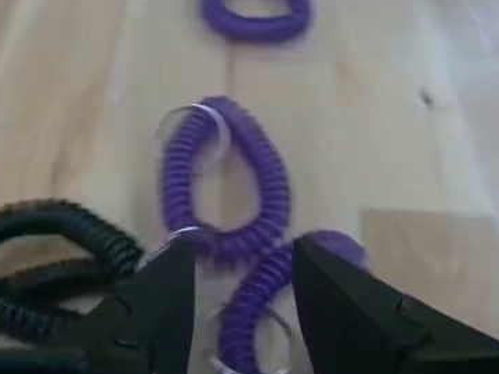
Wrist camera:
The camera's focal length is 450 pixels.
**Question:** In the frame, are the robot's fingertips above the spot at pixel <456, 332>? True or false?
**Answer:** true

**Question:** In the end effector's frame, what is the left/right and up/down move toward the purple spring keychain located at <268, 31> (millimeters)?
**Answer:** 14 millimeters to the right, 51 millimeters up

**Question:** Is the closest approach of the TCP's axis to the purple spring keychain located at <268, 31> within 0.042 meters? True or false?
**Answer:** false

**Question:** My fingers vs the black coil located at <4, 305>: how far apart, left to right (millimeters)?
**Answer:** 60 millimeters to the left

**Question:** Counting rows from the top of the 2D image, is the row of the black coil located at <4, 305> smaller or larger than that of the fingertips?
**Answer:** larger

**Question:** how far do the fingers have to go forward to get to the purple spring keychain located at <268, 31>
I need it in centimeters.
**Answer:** roughly 8.9 centimeters

